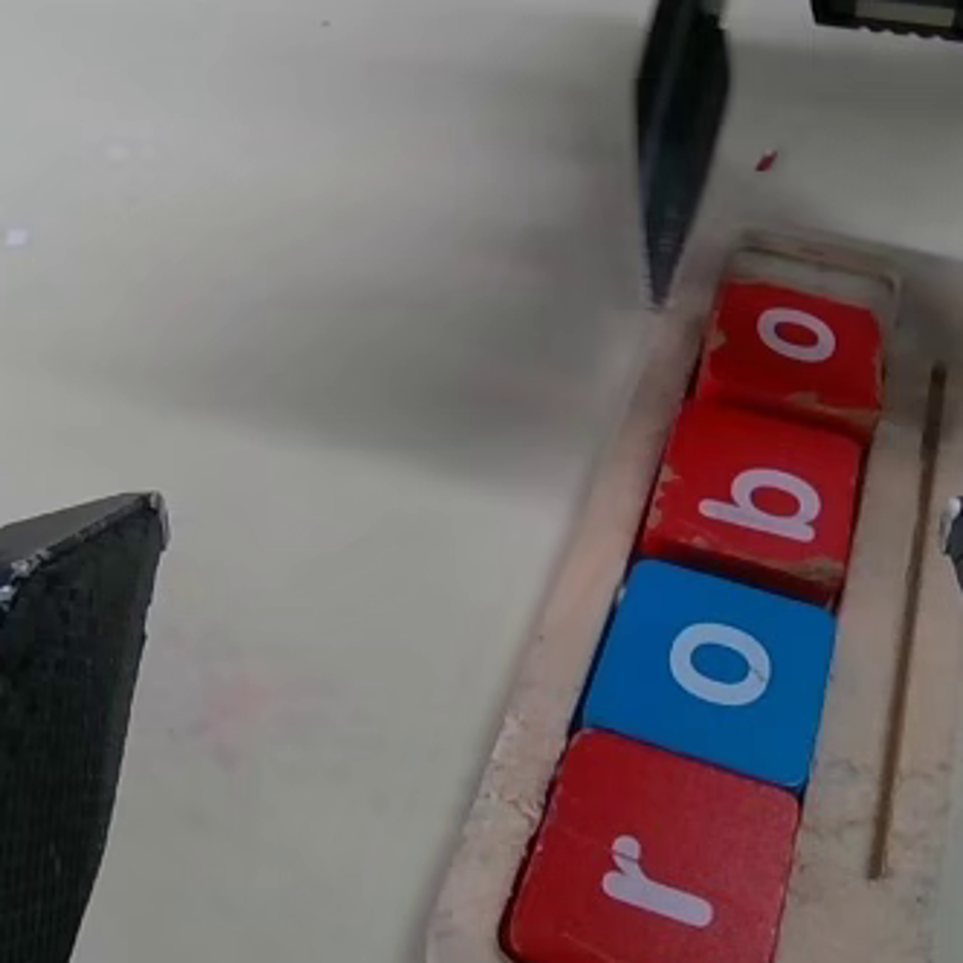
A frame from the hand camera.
Question: What's the minimum gripper opening that fits around the blue block located at [714, 665], in centimeters?
Answer: about 3.1cm

